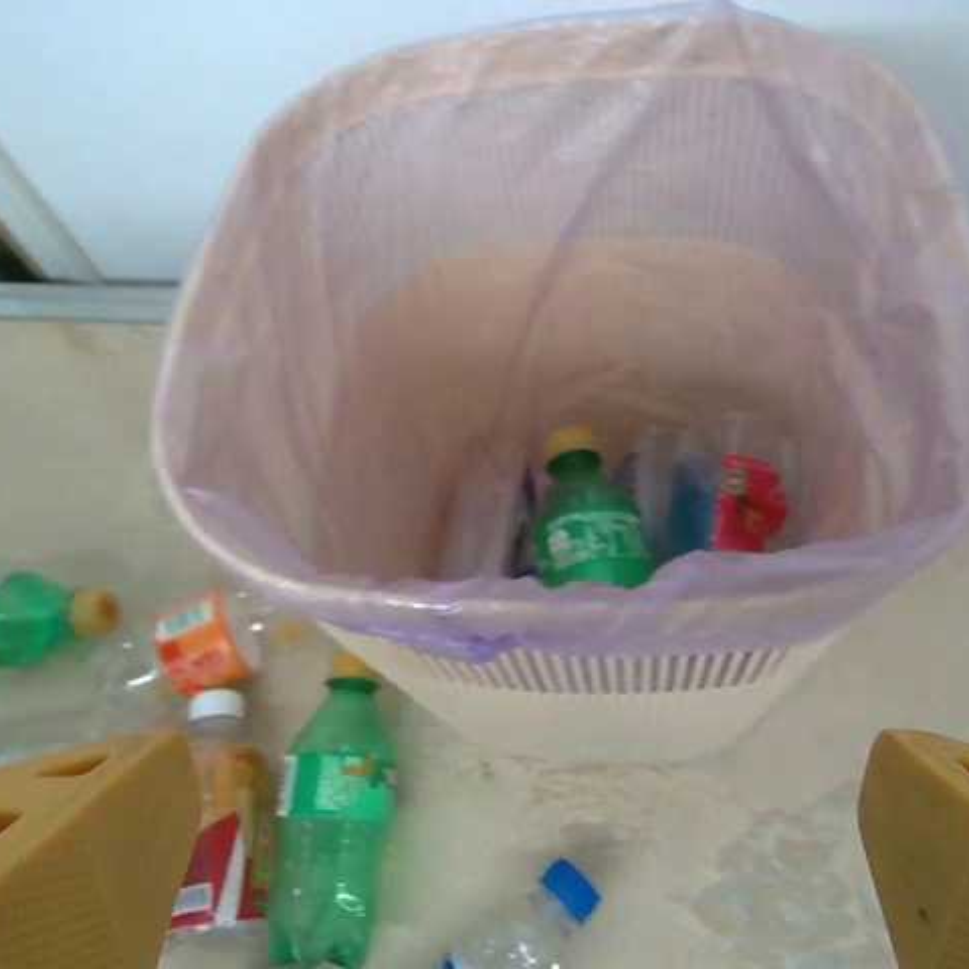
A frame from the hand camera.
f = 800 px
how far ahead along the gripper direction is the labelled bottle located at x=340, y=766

Roughly 23.6 centimeters.

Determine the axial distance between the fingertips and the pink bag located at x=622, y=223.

Something like 32.6 centimeters.

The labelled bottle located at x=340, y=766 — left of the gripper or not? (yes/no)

yes

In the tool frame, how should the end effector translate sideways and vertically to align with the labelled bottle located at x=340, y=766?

It's 10.0 centimeters to the left and 25.0 centimeters down.

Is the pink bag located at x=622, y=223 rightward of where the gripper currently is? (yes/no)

yes

